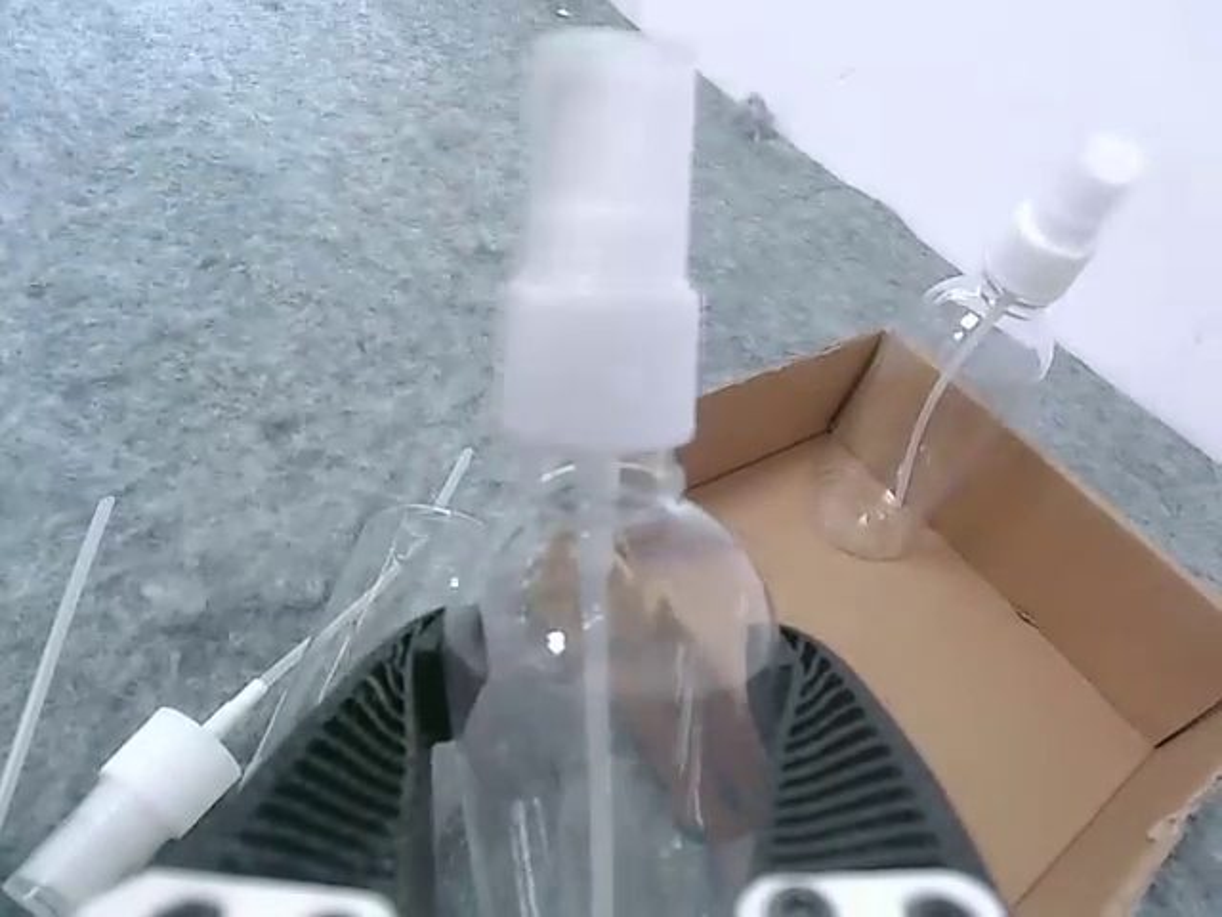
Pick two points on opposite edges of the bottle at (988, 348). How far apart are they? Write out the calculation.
Physical size ≈ 4.1 cm
Opposite edges: (924, 296), (1034, 385)
Size in pixels = √((1034 - 924)² + (385 - 296)²) = 141 px
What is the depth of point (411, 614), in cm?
22.9
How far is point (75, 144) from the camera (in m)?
0.323
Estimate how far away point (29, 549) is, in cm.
21.4
